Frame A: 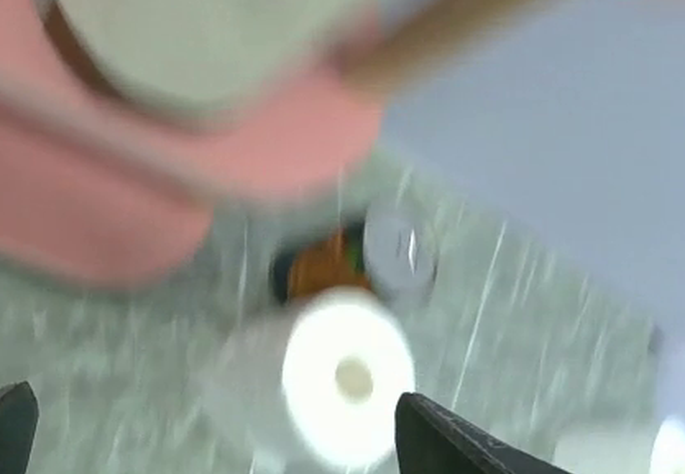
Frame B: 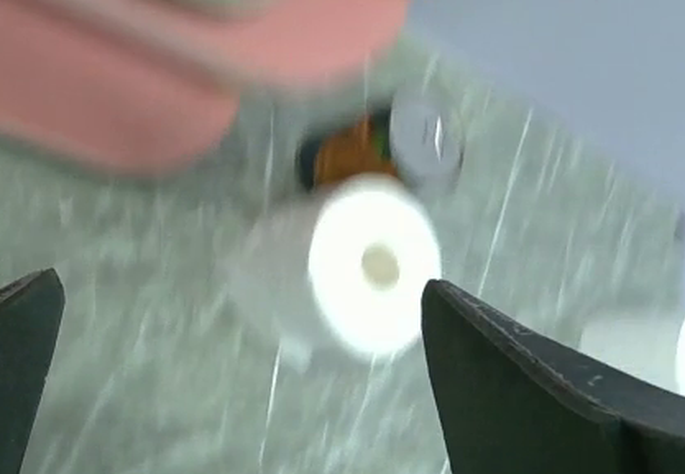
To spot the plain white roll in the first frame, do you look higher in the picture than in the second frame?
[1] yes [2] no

2

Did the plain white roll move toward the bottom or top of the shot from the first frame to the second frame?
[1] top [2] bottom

1

